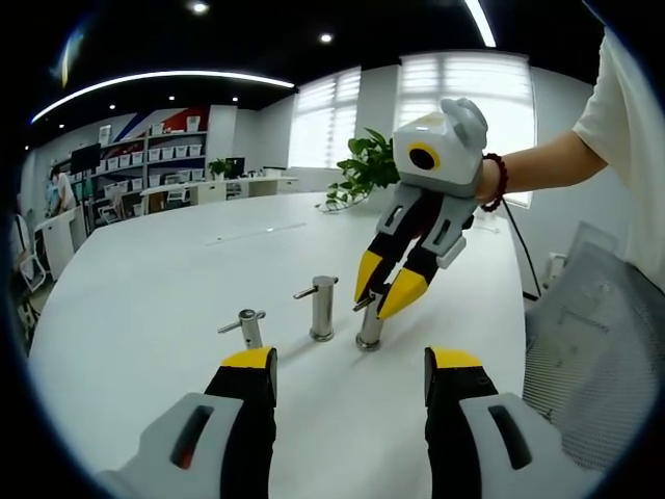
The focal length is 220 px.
Looking through the camera, the point at x=229, y=108 is about 3.96 m away.
Looking through the camera, the point at x=449, y=229 is about 0.17 m away.
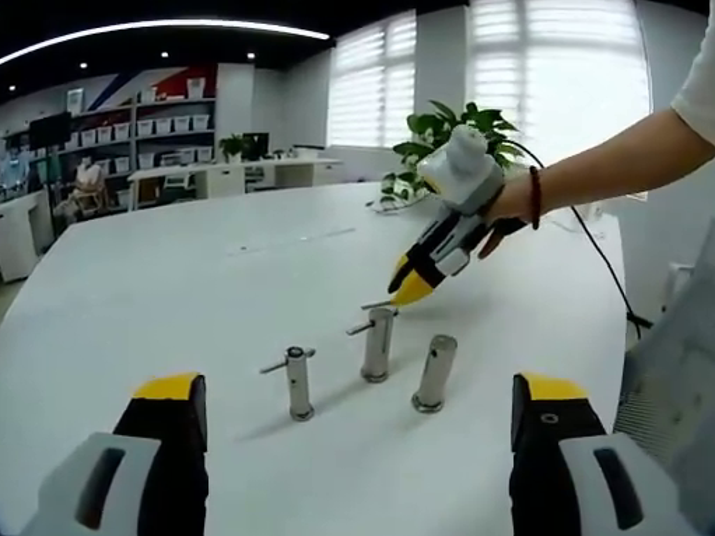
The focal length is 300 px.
Looking through the camera, the point at x=224, y=399 is about 0.21 m away.
Looking through the camera, the point at x=389, y=98 is about 3.18 m away.
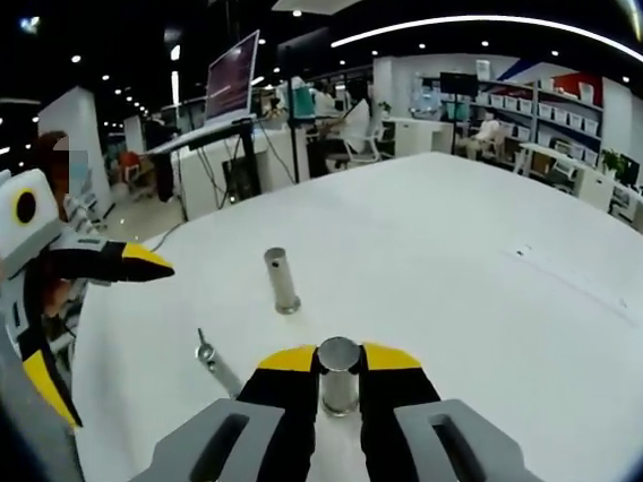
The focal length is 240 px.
Looking through the camera, the point at x=281, y=320 is about 0.22 m away.
Looking through the camera, the point at x=219, y=234 is about 0.38 m away.
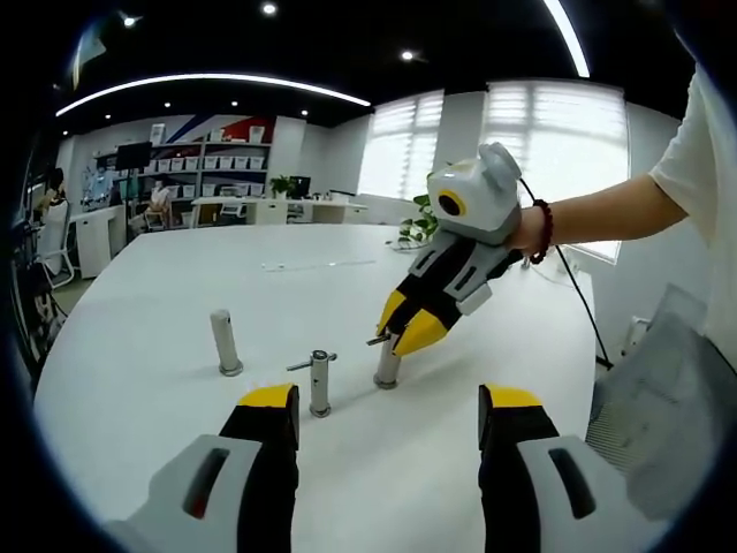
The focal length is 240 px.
Looking through the camera, the point at x=395, y=188 is about 3.67 m away.
Looking through the camera, the point at x=202, y=403 is about 0.15 m away.
